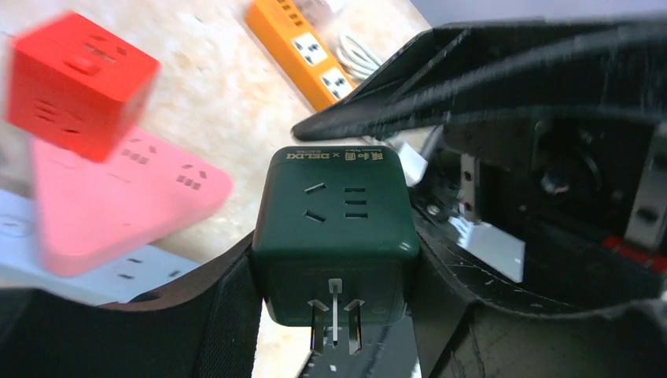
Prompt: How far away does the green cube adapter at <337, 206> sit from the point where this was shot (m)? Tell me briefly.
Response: The green cube adapter at <337, 206> has a depth from the camera of 0.117 meters.

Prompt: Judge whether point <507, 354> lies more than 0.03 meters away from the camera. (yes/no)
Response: Yes

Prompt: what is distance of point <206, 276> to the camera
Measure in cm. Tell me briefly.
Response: Relative to the camera, point <206, 276> sits at a depth of 8.8 centimeters.

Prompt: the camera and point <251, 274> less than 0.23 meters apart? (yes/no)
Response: Yes

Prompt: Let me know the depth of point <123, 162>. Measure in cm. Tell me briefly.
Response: From the lens, point <123, 162> is about 24.2 centimeters away.

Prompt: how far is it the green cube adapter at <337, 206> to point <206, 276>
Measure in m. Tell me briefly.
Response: The distance from the green cube adapter at <337, 206> to point <206, 276> is 0.048 meters.

